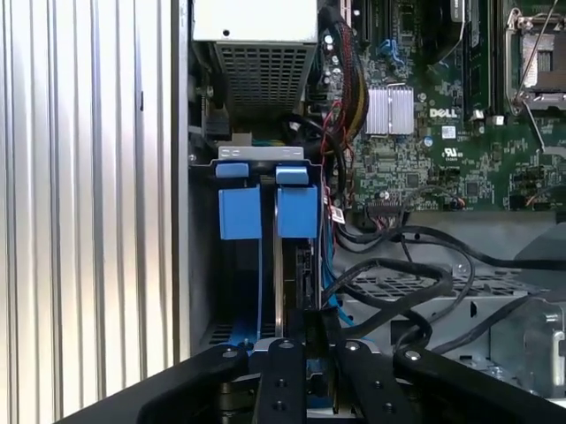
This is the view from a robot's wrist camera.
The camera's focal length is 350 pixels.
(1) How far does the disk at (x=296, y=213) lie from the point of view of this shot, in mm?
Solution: 182 millimeters
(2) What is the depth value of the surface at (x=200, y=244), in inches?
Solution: 8.1 inches
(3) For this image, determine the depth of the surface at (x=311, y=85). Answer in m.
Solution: 0.318 meters
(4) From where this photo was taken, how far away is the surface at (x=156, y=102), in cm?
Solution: 32.9 centimeters
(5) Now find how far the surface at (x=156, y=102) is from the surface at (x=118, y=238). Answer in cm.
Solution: 13.2 centimeters
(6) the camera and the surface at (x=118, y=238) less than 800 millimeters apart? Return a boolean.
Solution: True
